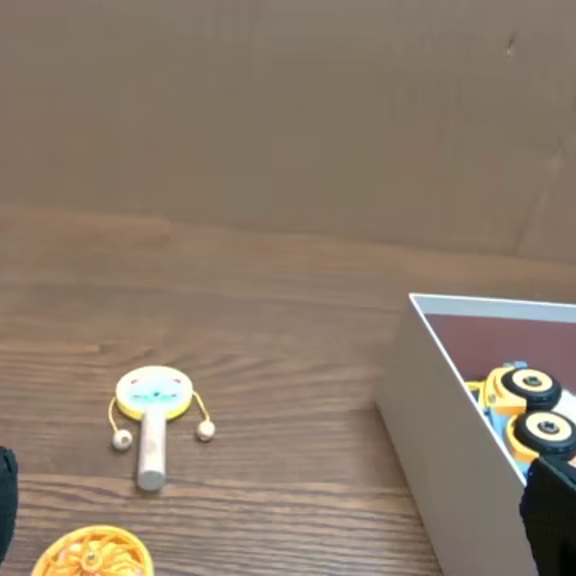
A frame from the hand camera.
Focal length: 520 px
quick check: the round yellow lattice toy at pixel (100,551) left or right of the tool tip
I'd say left.

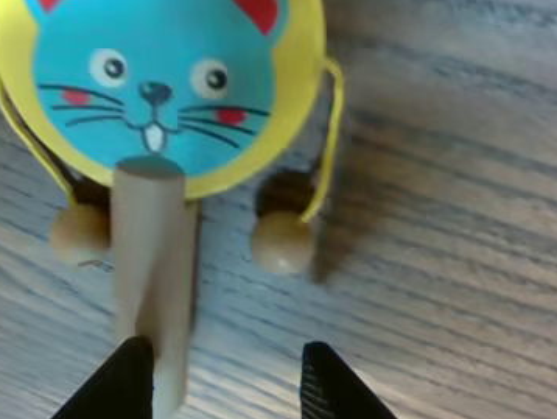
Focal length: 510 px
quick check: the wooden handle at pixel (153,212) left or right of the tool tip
I'd say left.

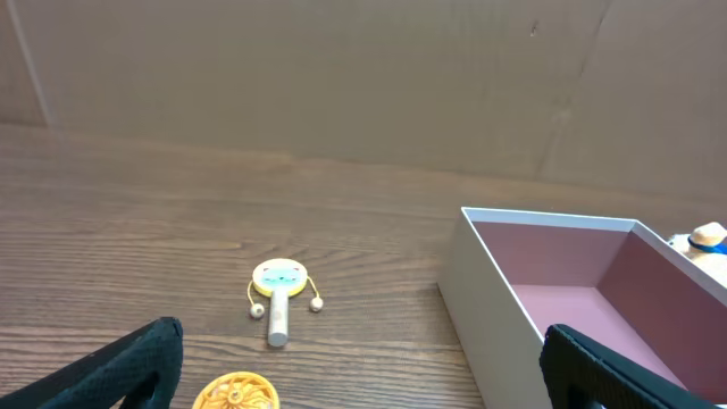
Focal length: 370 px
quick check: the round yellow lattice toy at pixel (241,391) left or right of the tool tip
I'd say left.

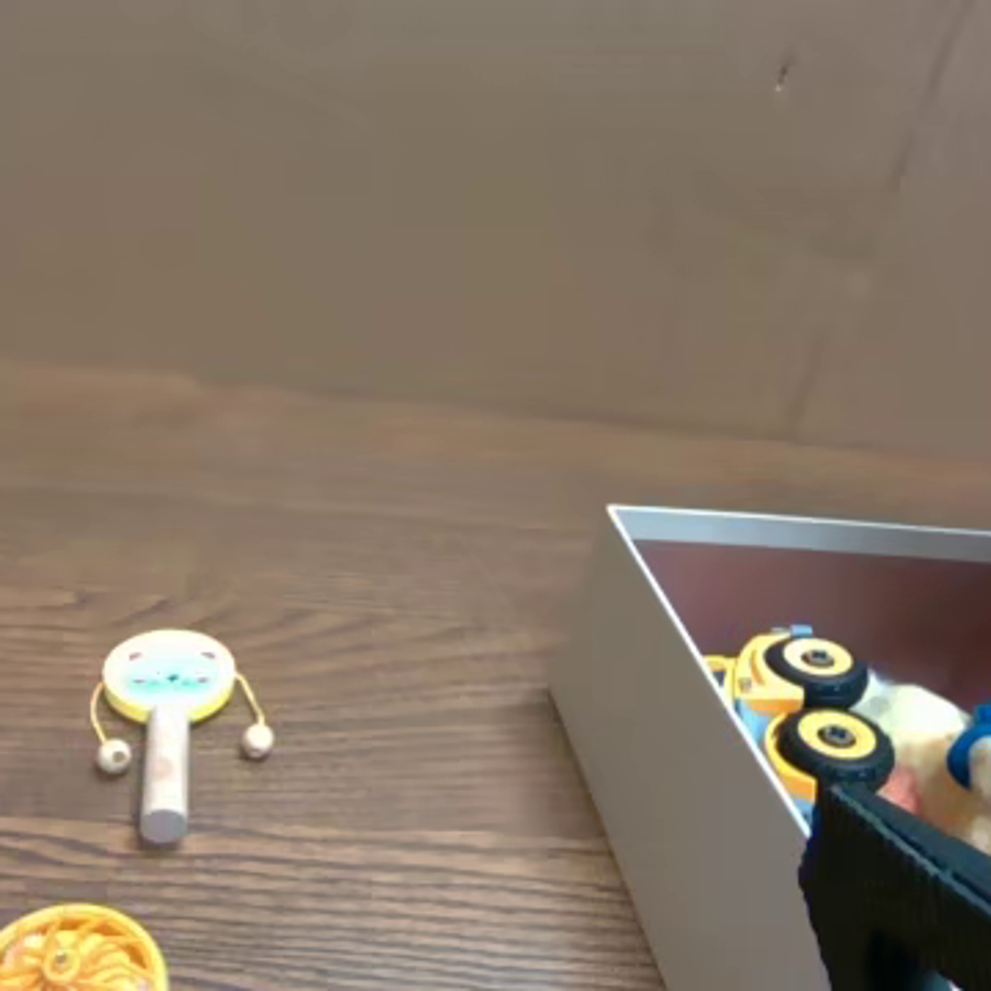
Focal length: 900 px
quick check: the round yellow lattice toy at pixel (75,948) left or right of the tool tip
I'd say left.

